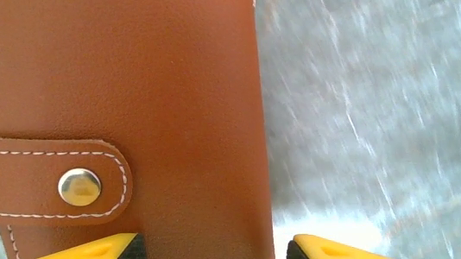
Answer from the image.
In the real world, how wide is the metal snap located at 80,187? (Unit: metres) Looks like 0.010m.
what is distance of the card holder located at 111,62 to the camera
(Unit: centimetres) The card holder located at 111,62 sits about 7.7cm away.
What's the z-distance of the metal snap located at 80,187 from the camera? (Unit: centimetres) The metal snap located at 80,187 sits about 8.1cm away.
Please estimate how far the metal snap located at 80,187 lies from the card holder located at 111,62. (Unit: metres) Best guess: 0.031m.
